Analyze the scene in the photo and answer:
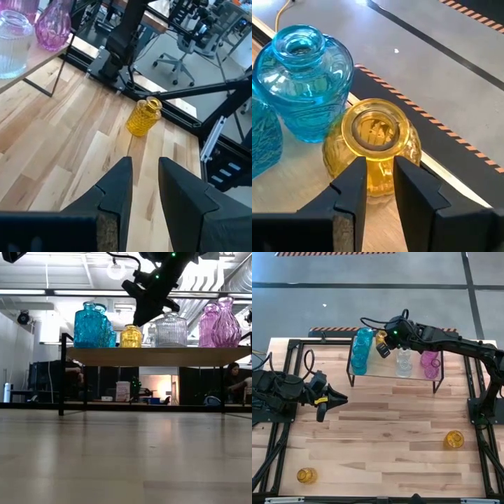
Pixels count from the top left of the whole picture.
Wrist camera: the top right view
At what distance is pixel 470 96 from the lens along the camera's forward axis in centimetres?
157.8

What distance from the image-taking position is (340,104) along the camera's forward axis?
0.552 feet

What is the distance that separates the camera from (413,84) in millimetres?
1577

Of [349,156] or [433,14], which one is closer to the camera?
[349,156]

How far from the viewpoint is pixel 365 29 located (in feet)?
5.960

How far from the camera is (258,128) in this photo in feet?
0.413

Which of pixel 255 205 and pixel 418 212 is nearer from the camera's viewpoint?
pixel 418 212

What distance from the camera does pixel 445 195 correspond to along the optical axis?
6.9cm

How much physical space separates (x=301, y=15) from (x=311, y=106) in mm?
2014

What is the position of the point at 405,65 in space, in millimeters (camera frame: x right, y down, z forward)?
(196, -437, 1661)

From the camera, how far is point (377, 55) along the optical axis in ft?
5.529

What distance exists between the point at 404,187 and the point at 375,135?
4.5 centimetres

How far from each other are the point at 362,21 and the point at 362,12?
118 millimetres

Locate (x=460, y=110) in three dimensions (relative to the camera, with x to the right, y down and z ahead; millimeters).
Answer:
(524, -97, 1505)

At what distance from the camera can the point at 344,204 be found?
2.41 inches

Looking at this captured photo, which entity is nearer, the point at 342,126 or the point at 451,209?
the point at 451,209

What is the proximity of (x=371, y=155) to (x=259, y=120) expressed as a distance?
6.7 cm
